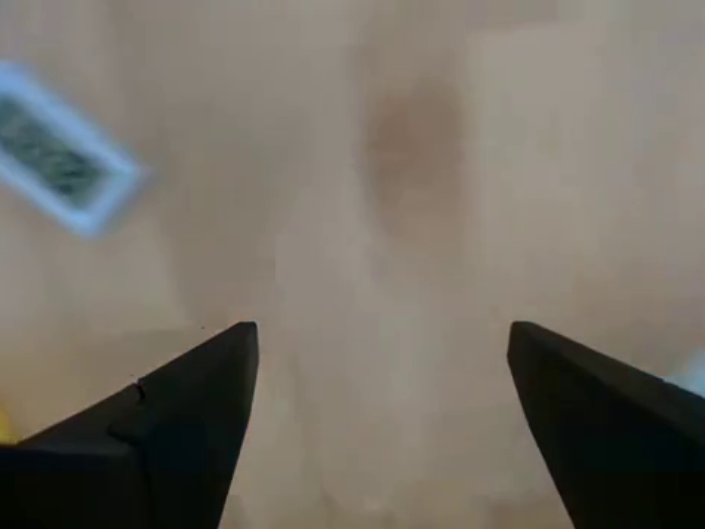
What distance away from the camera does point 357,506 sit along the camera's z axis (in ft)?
0.939

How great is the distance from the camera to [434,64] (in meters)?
0.197

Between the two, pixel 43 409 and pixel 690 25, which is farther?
pixel 43 409

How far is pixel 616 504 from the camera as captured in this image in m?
0.073

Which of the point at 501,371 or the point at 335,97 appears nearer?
the point at 335,97

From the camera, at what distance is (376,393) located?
0.256 metres

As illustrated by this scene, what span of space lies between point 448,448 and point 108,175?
8.85 inches

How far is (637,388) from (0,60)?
8.93 inches

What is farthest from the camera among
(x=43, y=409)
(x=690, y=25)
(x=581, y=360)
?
(x=43, y=409)

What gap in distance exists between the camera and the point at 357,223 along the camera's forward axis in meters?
0.219

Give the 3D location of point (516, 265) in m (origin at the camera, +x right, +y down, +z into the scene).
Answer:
(0.080, 0.001, 0.237)

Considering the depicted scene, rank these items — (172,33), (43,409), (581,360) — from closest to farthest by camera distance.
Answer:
(581,360), (172,33), (43,409)

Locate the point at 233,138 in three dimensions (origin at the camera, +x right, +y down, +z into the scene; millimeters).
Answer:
(-50, -52, 199)

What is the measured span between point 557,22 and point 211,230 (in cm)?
17.0

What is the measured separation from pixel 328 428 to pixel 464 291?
10.5cm

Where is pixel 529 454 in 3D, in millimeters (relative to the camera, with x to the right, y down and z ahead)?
(104, 112, 285)

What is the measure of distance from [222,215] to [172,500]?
15.7 cm

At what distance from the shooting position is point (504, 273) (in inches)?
9.34

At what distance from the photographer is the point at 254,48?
187 mm

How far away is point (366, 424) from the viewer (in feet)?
0.864

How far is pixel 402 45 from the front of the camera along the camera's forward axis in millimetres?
193

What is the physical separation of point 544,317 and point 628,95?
0.111 meters

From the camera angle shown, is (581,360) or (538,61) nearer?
(581,360)
